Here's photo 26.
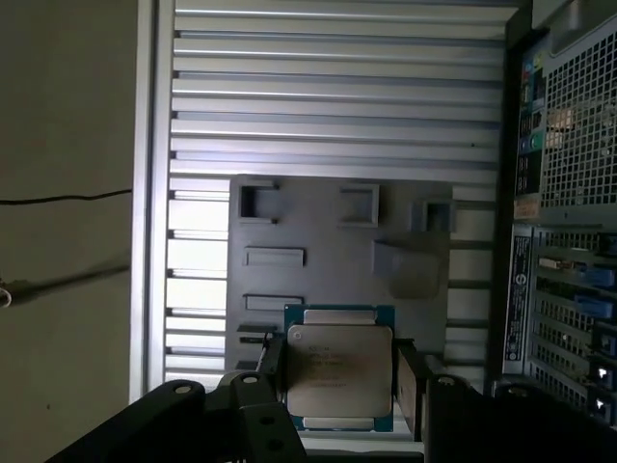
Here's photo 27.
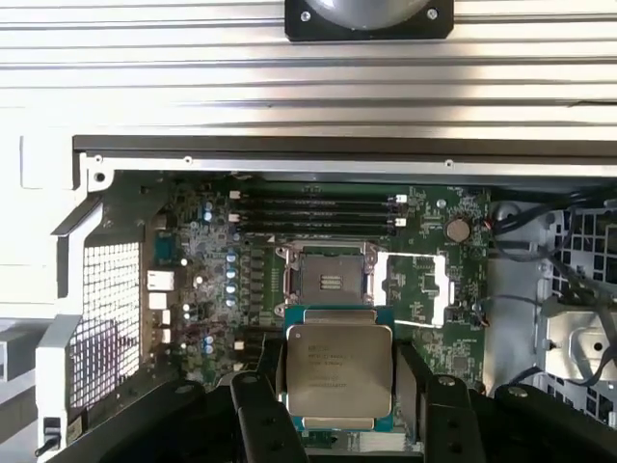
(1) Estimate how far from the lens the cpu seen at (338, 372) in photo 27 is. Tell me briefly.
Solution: Its depth is about 15.4 centimeters.
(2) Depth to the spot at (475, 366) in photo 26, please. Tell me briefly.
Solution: The spot at (475, 366) in photo 26 sits about 38.1 centimeters away.
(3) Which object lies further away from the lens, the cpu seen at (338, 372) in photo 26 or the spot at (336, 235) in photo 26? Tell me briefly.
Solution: My answer is the spot at (336, 235) in photo 26.
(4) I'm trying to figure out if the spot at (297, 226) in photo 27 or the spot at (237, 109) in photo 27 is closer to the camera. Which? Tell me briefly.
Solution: The spot at (237, 109) in photo 27, it seems.
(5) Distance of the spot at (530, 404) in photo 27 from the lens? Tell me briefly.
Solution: It's roughly 10.3 centimeters from the lens.
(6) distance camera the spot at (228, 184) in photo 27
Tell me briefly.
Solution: It's about 35.4 centimeters away.
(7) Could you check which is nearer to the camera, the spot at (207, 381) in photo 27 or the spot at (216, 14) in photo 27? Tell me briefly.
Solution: The nearer one is the spot at (216, 14) in photo 27.
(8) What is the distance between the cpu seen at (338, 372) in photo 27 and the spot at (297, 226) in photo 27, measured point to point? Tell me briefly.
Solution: That's roughly 21.1 centimeters.
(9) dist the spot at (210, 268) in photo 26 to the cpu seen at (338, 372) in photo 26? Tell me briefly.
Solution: Just about 25.5 centimeters.
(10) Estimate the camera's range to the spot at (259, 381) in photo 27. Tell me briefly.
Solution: It's roughly 11.2 centimeters from the lens.
